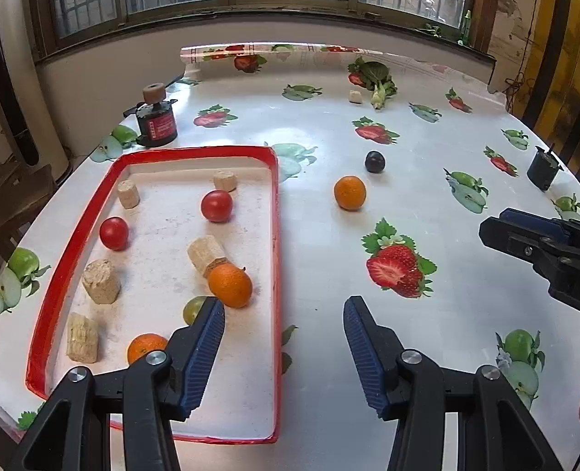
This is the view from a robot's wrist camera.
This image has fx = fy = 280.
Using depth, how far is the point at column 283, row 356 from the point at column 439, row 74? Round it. 72 cm
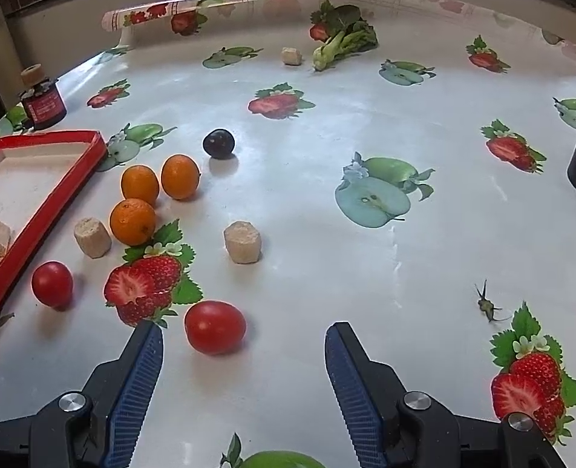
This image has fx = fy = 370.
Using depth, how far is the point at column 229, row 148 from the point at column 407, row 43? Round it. 38 cm
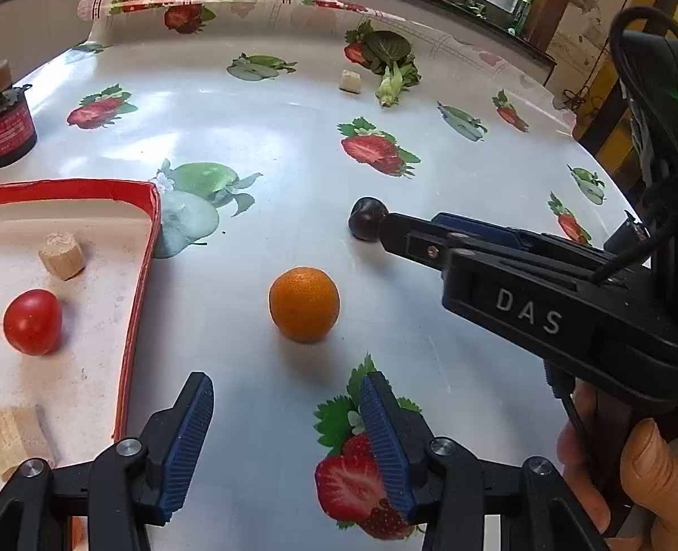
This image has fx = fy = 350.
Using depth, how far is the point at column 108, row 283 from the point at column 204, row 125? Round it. 17 cm
